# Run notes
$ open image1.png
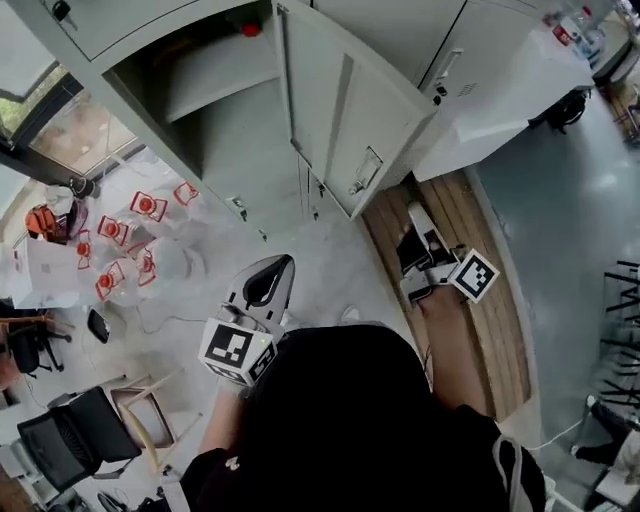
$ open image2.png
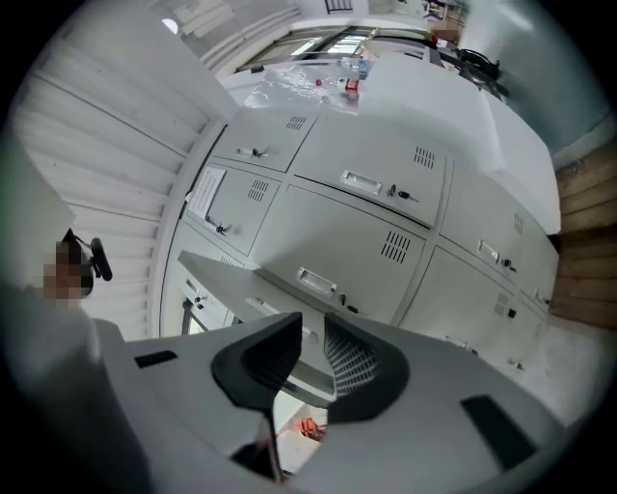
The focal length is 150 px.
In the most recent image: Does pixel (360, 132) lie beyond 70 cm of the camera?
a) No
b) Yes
a
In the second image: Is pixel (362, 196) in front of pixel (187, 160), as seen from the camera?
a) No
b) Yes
b
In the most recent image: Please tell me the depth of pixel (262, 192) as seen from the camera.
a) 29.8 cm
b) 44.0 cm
b
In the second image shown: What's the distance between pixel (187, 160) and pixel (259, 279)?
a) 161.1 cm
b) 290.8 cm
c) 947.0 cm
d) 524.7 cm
a
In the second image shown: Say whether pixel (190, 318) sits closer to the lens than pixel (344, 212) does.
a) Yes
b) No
b
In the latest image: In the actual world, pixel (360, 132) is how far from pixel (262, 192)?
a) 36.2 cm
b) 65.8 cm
a
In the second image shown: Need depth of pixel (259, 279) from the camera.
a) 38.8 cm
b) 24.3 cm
a
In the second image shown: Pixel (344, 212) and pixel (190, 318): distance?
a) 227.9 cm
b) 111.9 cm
a
